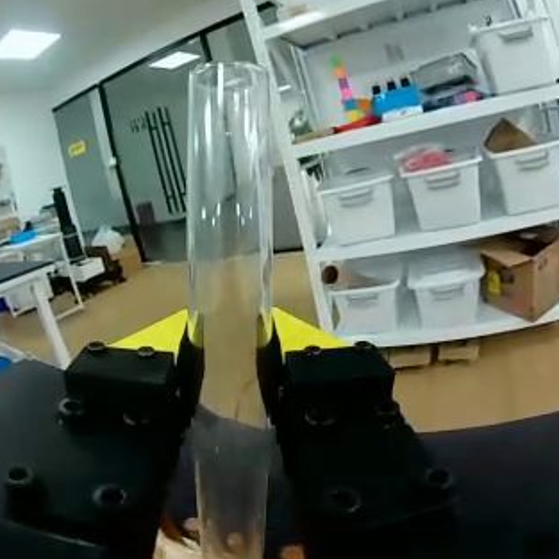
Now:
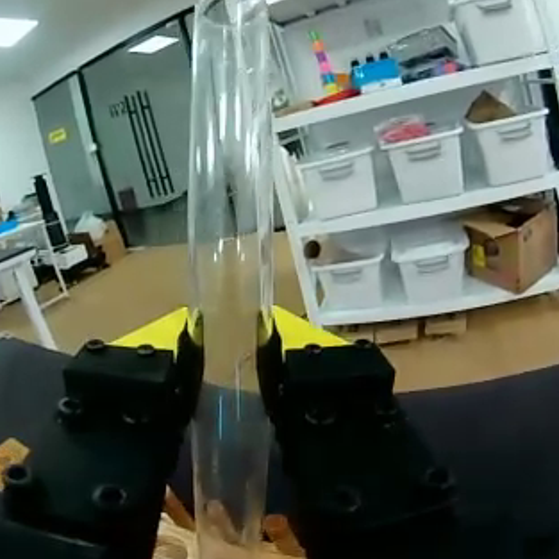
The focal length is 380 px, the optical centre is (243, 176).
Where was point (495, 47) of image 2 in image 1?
[515, 76]
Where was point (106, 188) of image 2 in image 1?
[124, 202]
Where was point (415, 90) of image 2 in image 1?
[435, 118]
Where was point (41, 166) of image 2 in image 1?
[60, 179]
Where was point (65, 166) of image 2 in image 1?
[84, 179]
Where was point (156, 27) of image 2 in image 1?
[178, 44]
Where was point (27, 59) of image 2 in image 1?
[48, 71]
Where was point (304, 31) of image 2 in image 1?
[326, 55]
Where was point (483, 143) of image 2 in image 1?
[501, 172]
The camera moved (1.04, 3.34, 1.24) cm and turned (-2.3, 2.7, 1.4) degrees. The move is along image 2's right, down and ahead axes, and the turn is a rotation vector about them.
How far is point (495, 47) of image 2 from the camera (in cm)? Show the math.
In image 1: (515, 76)
Lens distortion: too large to triangulate
Estimated depth ≈ 99.0 cm
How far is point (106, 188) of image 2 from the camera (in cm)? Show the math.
In image 1: (124, 202)
Lens distortion: too large to triangulate
Estimated depth ≈ 420.3 cm
